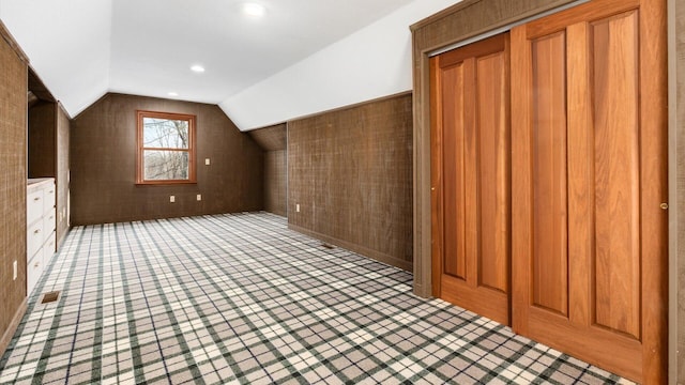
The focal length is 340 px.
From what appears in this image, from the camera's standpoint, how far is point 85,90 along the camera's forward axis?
445cm

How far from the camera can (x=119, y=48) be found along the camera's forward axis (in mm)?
3705

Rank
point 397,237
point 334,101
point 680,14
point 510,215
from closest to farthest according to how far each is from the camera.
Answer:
point 680,14 → point 510,215 → point 397,237 → point 334,101

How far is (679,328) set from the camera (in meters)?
1.38

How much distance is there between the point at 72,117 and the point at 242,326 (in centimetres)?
538

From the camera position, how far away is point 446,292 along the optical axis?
2.49 meters

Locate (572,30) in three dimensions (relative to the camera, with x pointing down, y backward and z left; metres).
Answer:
(-0.83, -1.73, -1.18)

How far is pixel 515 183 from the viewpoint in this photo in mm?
2002

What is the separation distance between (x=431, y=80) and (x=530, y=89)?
0.75m

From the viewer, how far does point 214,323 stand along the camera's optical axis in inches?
86.1

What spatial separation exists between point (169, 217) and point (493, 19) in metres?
6.42

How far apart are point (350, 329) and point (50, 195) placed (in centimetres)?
378

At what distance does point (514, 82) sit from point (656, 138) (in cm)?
75

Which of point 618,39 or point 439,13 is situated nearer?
point 618,39

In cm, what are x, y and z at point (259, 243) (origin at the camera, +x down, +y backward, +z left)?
(68, -450, 111)

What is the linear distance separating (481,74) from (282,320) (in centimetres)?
209

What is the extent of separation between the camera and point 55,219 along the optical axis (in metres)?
3.99

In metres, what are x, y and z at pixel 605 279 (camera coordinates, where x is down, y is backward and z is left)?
(0.43, -1.65, -1.29)

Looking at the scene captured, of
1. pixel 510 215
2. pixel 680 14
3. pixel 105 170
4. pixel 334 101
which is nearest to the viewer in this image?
pixel 680 14

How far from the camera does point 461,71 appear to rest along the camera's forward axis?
232 cm

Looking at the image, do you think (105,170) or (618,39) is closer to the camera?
(618,39)

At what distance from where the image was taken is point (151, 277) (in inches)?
122
